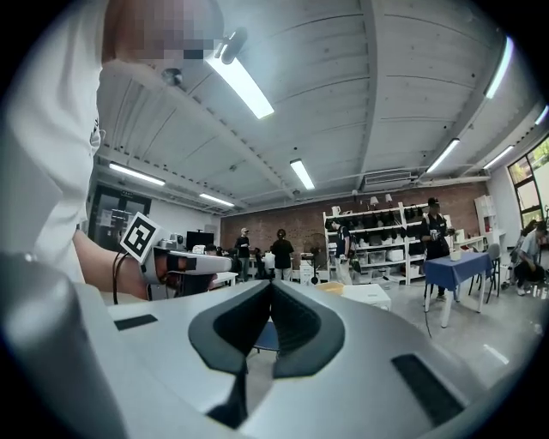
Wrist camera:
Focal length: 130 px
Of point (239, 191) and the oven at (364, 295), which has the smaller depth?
oven at (364, 295)
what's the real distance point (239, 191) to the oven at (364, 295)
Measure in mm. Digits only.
4113
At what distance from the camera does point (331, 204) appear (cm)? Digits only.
392.8
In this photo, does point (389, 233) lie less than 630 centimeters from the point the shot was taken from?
yes
